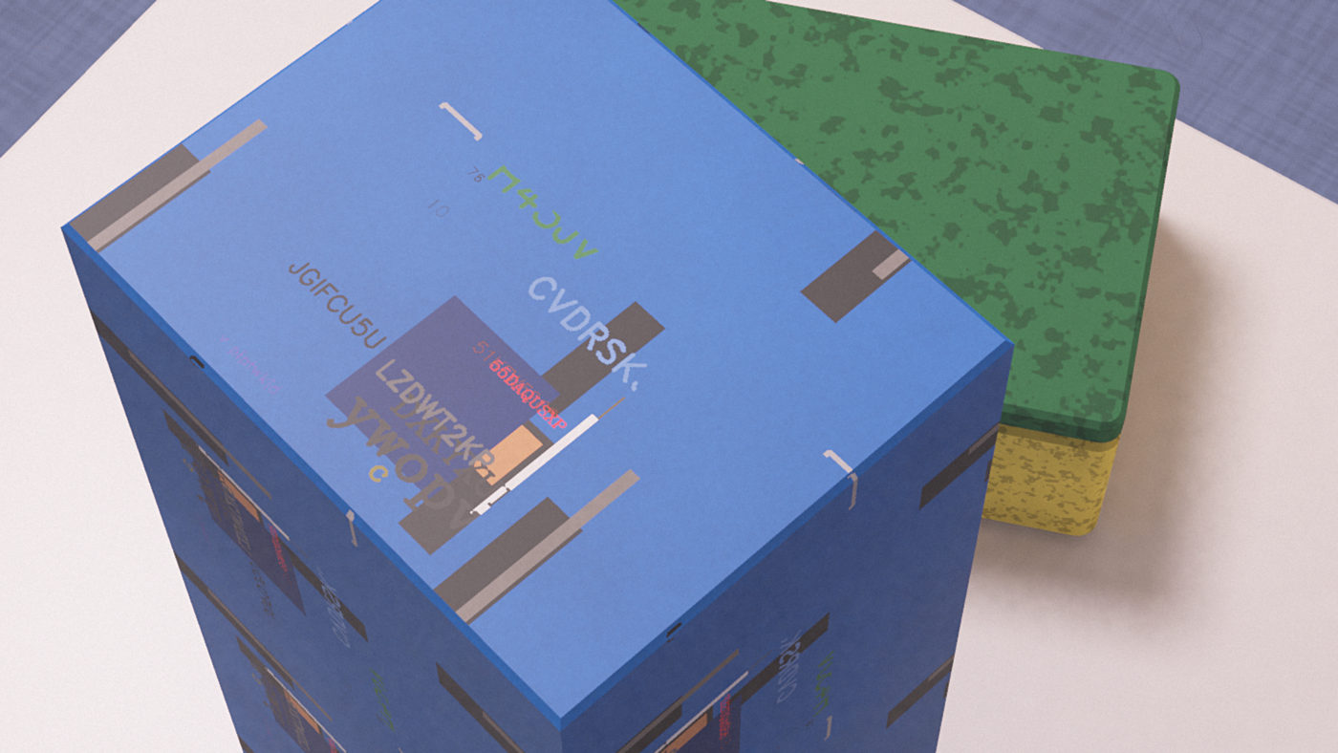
the spot at x=582, y=36 distance to camera (inches): 12.8
depth gap the spot at x=880, y=140 vs the spot at x=773, y=376 (inches): 6.8
estimated depth of the spot at x=1216, y=502 (inches): 19.1
more distant: the spot at x=758, y=242 or the spot at x=276, y=652: spot at x=276, y=652
distance the spot at x=1216, y=502 to the spot at x=550, y=47 (inches): 7.9
estimated 3D distance, the spot at x=582, y=36 to the spot at x=758, y=242 (inches): 1.4
the spot at x=550, y=47 z distance from camera (inches): 12.8
the spot at x=276, y=652 distance from the spot at x=880, y=140 (inches): 6.2
